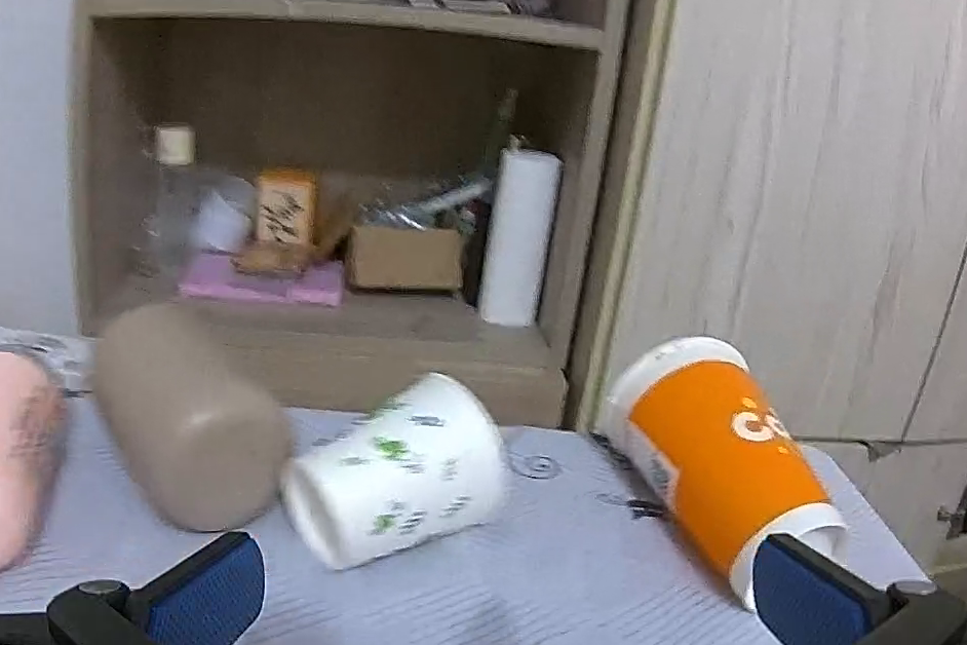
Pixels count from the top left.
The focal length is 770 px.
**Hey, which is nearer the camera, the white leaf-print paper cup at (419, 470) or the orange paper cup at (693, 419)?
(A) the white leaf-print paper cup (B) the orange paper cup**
A

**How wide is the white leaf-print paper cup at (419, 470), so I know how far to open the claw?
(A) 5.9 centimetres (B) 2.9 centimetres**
A

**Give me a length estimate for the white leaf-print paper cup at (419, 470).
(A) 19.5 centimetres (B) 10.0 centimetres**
B

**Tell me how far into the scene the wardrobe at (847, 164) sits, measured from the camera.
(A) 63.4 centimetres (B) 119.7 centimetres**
A

